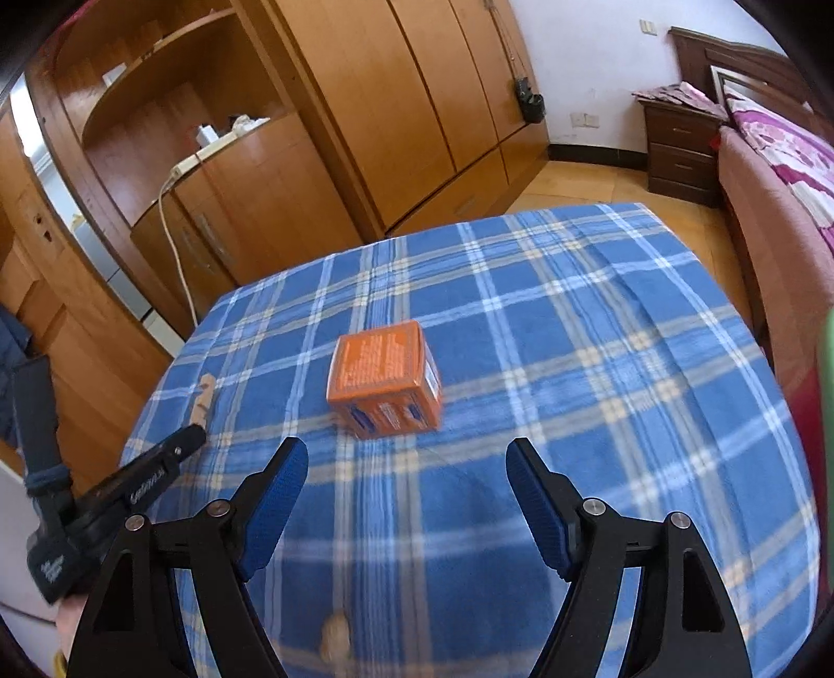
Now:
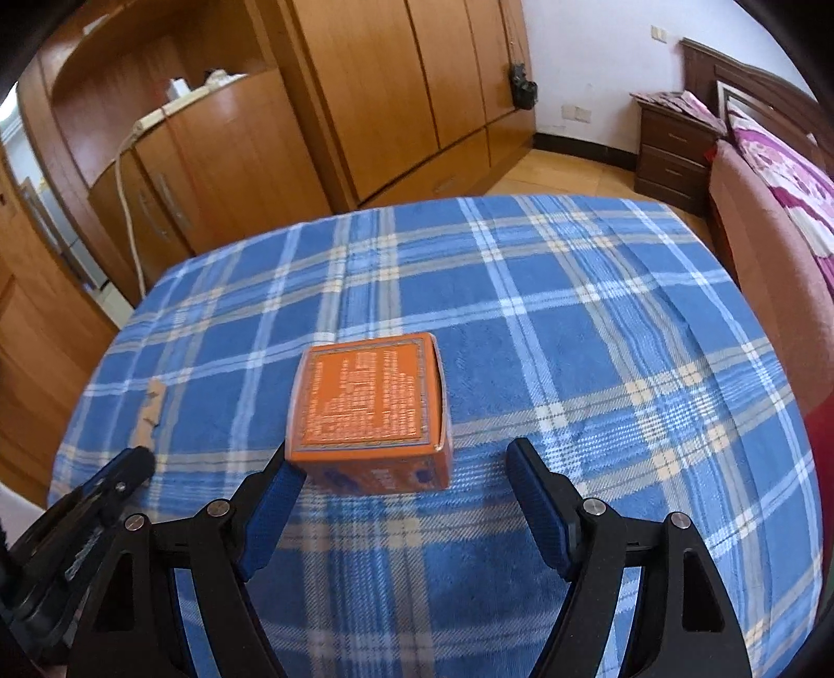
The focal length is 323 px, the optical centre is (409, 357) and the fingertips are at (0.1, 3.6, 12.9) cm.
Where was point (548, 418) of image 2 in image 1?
[512, 378]
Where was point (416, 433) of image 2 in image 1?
[403, 375]
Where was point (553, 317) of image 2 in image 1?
[522, 308]
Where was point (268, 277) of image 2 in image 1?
[309, 298]
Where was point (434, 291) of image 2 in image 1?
[434, 298]
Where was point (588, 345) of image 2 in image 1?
[549, 325]
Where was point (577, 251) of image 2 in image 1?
[549, 256]
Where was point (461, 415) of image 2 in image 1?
[448, 381]
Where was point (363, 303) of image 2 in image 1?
[382, 312]
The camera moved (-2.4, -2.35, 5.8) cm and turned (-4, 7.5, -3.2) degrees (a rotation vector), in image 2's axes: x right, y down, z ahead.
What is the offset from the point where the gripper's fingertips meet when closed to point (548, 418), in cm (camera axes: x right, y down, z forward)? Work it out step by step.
Same point in image 1: (512, 378)
Lens distortion: small
Without the rotation = (512, 378) rotated by (4, -7.5, 3.2) degrees = (466, 359)
Disparity in x = 466 - 548 = -82 px
Pixels from centre = 466 - 409 = 57 px
Depth = (focal length * move right - pixels from centre * move ahead) / disparity = (323 * (-2.4) - 57 * 5.8) / (-82) = (-775.2 - 330.6) / (-82) = -1105.8 / (-82) = 13.5 cm
Right of the camera: about 6.3 cm
Down from the camera: about 2.7 cm
From the fingertips = (right, down, depth) - fingertips = (6.3, 2.7, 13.5) - (0.1, 3.6, 12.9) = (6.2, -0.9, 0.6) cm
Between the fingers? no
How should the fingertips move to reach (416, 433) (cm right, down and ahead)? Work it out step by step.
Same point in image 1: (403, 375)
Lens distortion: small
Without the rotation = (403, 375) rotated by (4, -7.5, 3.2) degrees = (360, 351)
Disparity in y = 351 - 433 = -82 px
Pixels from centre = 351 - 357 = -6 px
Depth = (focal length * move down - pixels from centre * move ahead) / disparity = (323 * (-2.35) - (-6) * 5.8) / (-82) = (-759.05 - (-34.8)) / (-82) = -724.25 / (-82) = 8.8 cm
Right of the camera = (x - centre x) * depth / focal length = (416 - 409) * 8.8 / 323 = 0.2 cm
Down from the camera = (y - centre y) * depth / focal length = (433 - 357) * 8.8 / 323 = 2.1 cm
From the fingertips = (right, down, depth) - fingertips = (0.2, 2.1, 8.8) - (0.1, 3.6, 12.9) = (0.1, -1.5, -4.1) cm
Between the fingers? no
